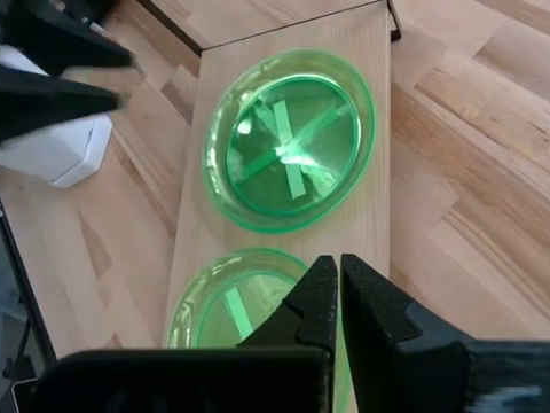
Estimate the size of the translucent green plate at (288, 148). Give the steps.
Actual size ≈ 15.9 cm
Edge pixels: (246, 227), (332, 55)
Size in pixels = √((332 − 246)² + (227 − 55)²) = 192 px
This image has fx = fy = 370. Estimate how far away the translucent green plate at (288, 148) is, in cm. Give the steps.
Distance from the camera = focal length × actual size ÷ size in pixels = 370 × 15.9 ÷ 192 = 30.6 cm
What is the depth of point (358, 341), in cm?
8.0
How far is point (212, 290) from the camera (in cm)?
31.2
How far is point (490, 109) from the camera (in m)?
0.295
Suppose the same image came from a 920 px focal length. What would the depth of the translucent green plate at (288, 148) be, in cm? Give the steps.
Distance from the camera = focal length × actual size ÷ size in pixels = 920 × 15.9 ÷ 192 = 76.2 cm
